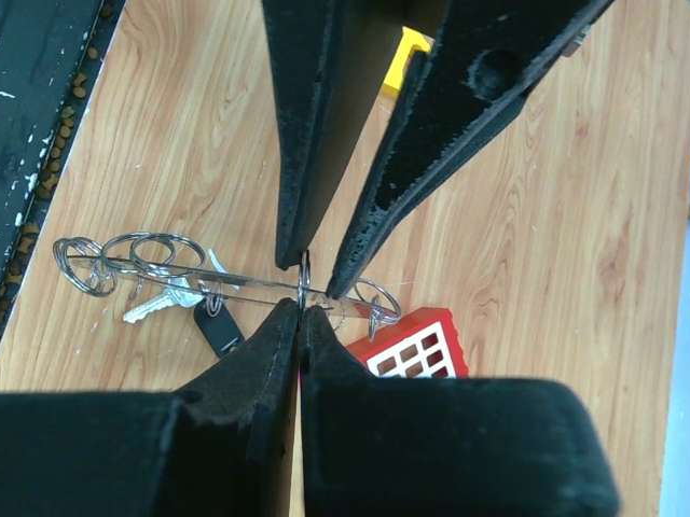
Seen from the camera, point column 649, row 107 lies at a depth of 61.3 centimetres.
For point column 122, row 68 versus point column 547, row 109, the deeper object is point column 547, row 109.
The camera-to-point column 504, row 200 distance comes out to 46.1 centimetres.
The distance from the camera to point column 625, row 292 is 56.3 centimetres.
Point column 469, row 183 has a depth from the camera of 43.7 centimetres.
